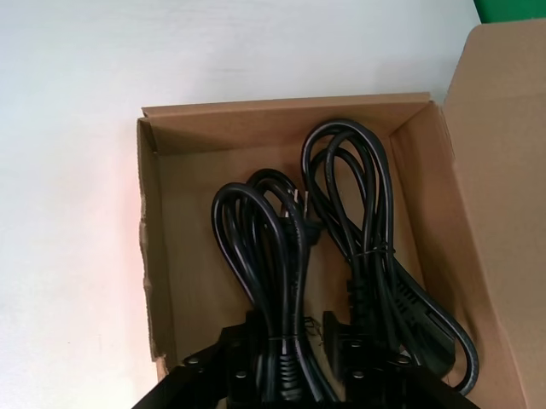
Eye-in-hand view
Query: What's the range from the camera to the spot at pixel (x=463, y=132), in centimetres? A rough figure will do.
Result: 20 centimetres.
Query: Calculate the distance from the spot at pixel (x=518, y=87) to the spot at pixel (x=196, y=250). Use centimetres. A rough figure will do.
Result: 23 centimetres.
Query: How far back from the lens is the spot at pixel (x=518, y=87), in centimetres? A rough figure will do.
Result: 21 centimetres.
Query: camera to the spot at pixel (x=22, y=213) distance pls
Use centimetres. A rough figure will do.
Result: 20 centimetres.
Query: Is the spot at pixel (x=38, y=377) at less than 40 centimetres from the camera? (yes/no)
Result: Yes.
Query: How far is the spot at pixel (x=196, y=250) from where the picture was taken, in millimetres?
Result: 210 millimetres.
